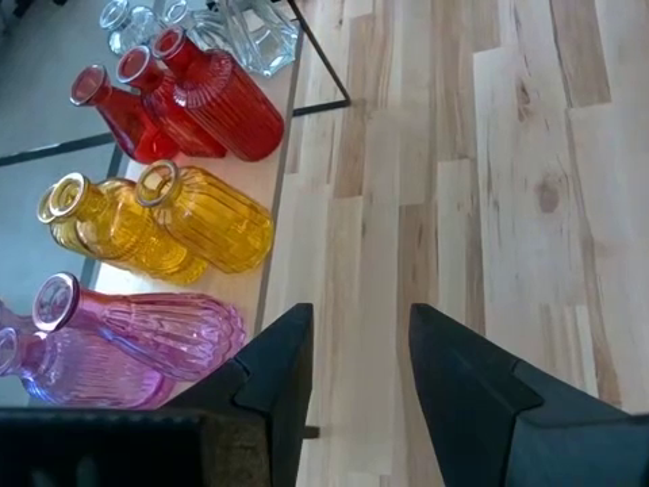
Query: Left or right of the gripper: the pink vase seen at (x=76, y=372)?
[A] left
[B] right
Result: A
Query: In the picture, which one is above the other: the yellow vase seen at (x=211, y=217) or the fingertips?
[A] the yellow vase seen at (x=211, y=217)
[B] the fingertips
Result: A
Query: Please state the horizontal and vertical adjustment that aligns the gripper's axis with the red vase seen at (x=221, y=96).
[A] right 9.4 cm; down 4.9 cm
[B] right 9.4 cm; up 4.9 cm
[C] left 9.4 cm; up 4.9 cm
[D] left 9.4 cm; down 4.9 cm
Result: C
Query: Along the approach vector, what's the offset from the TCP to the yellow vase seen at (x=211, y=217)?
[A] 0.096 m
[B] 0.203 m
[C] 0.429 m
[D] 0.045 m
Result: B
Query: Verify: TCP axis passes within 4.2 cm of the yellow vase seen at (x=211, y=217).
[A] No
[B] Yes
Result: A
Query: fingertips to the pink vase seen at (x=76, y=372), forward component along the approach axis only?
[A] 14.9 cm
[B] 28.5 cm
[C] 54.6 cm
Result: A
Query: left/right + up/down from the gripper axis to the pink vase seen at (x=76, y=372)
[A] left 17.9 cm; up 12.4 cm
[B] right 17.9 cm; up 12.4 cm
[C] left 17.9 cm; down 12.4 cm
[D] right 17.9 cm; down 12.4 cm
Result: C
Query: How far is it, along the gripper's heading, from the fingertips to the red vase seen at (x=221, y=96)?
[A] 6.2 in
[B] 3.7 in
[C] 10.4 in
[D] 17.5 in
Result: C
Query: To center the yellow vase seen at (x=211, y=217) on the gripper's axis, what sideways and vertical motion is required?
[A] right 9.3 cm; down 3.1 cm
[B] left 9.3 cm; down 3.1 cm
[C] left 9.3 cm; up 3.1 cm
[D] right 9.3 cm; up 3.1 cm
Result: B
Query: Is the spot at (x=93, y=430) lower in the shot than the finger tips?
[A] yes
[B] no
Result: A
